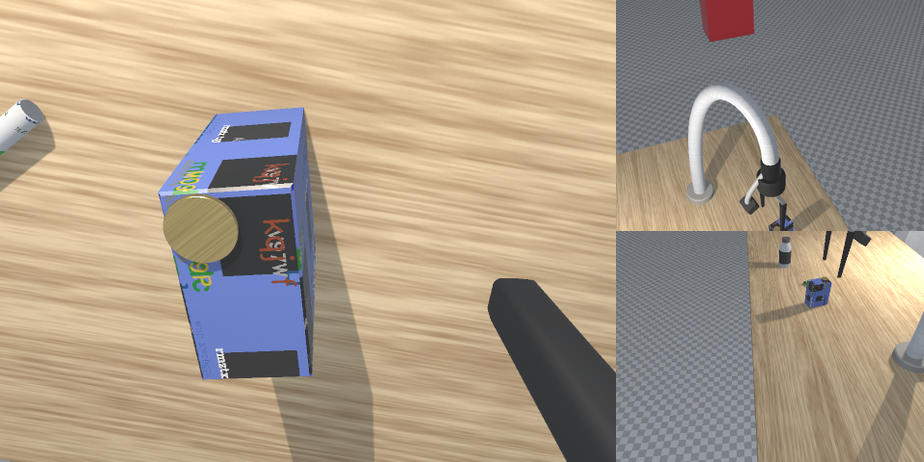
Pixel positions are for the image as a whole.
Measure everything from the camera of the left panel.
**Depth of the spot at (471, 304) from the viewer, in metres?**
Approximately 0.232m.

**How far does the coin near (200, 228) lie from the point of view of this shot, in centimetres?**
Approximately 12.6cm.

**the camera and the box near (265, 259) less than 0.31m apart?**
Yep.

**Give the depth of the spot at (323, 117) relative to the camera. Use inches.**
Approximately 7.6in.

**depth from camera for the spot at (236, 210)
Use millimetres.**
Approximately 126mm.

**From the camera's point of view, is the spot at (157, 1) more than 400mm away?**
Nope.

